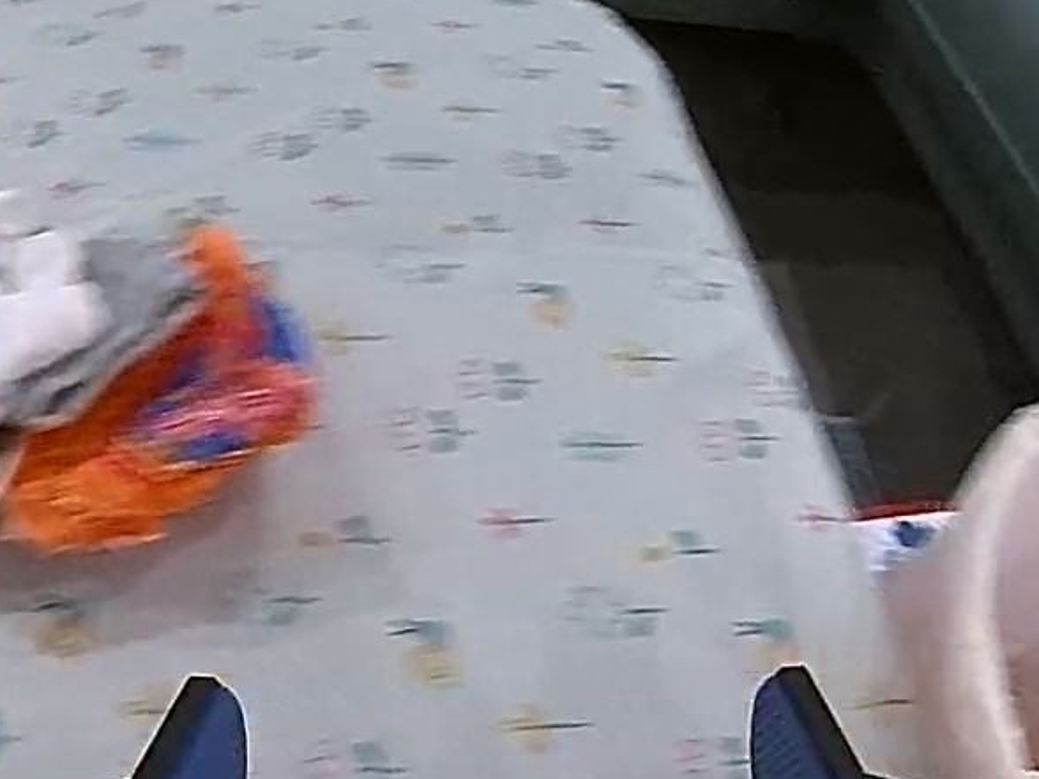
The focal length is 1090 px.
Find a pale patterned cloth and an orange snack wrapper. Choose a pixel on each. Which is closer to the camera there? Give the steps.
Pale patterned cloth: at (449, 177), depth ≈ 39.7 cm
Orange snack wrapper: at (159, 437), depth ≈ 26.1 cm
Depths: 26.1 < 39.7
Answer: orange snack wrapper
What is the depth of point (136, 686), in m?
0.260
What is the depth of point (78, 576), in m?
0.276
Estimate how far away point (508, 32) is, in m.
0.466
